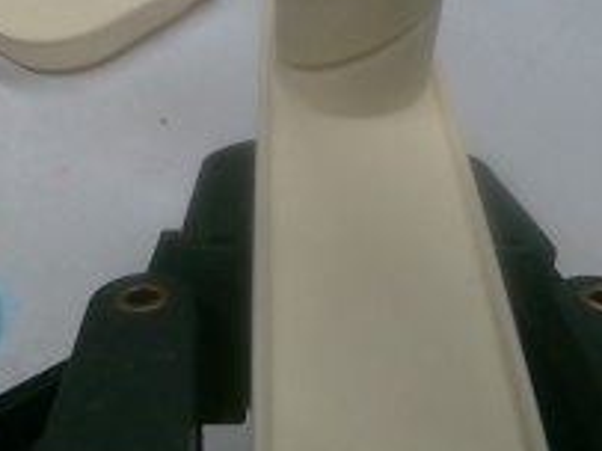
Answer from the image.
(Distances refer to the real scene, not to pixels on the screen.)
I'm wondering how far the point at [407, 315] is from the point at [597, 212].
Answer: 17 centimeters.
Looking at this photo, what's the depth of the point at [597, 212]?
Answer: 22 centimeters.
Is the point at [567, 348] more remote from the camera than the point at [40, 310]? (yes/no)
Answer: No.
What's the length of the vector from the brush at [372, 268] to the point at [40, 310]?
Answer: 15 centimeters.
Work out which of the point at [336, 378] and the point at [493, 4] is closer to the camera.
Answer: The point at [336, 378].
